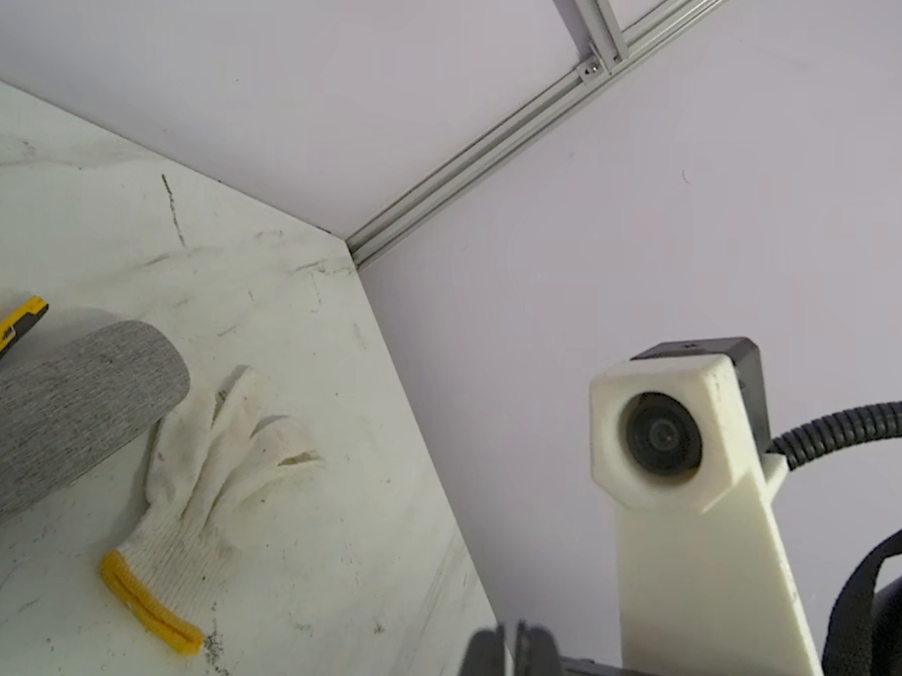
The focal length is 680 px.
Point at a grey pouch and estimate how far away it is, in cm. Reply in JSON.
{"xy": [32, 427], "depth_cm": 31.9}
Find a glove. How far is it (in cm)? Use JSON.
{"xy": [227, 452], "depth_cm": 45.8}
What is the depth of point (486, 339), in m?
0.81
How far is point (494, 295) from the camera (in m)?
0.82
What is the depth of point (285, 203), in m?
0.76
